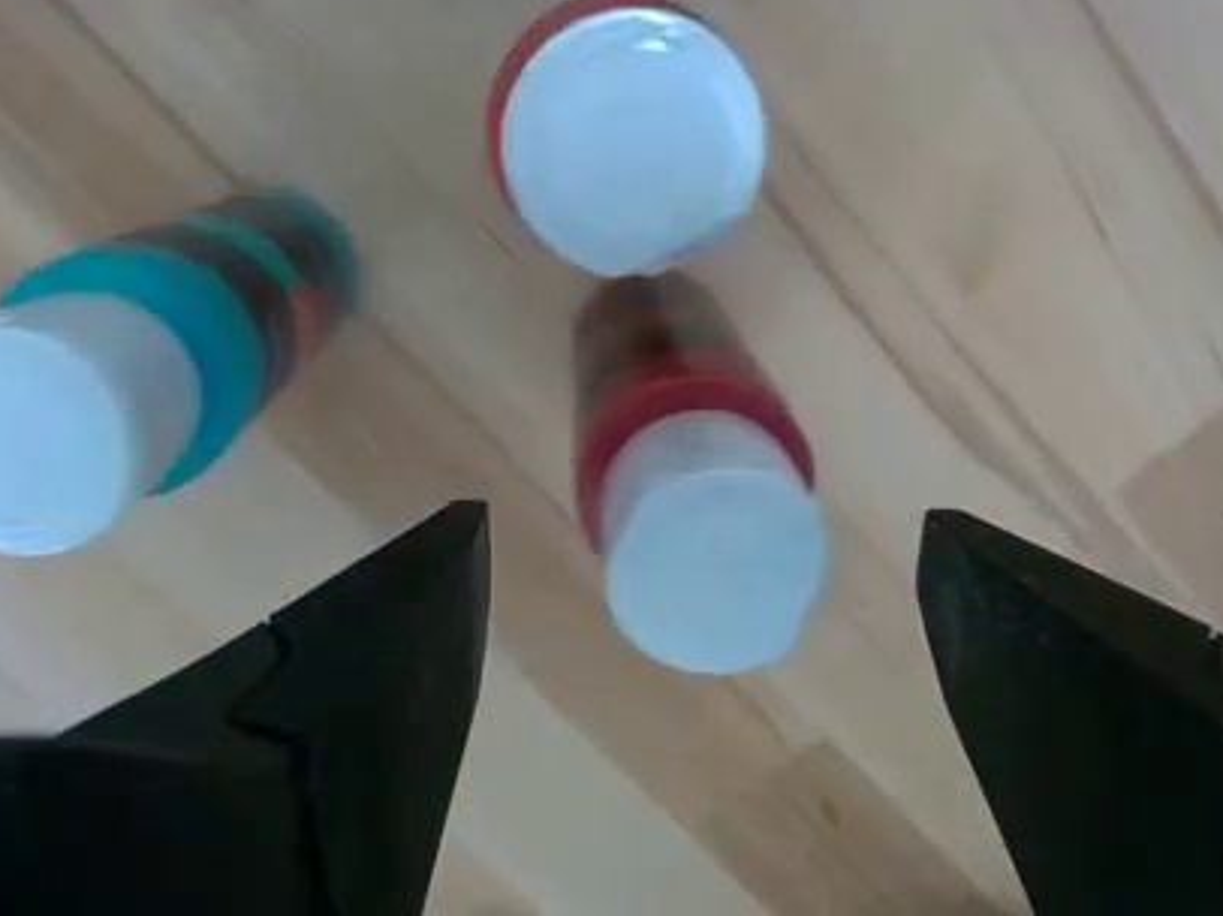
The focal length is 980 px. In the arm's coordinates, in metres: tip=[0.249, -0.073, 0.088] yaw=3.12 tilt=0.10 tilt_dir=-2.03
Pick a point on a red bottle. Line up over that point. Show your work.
Red bottle: at (700, 522)
Going straight down, the gripper lands at: (712, 536)
Error right in the image ≈ -0.002 m
Error up in the image ≈ 0.002 m
Image right, in the arm's axes = (cos(yaw), sin(yaw)) = (cos(3.12), sin(3.12)) = (-1.000, 0.022)
Image up, in the arm's axes = (-sin(yaw), cos(yaw)) = (-0.022, -1.000)
Move = error right * image right + error up * image up = -0.002 * (-1.000, 0.022) + 0.002 * (-0.022, -1.000) = (0.002, -0.002) m
Goal = tip + move = (0.249, -0.073) + (0.002, -0.002) = (0.251, -0.075) m
Length of the move = sqrt(0.002^2 + (-0.002)^2) = 0.003 m
Lined up to begin with (within 0.02 m)? 0.003 < 0.02, so yes
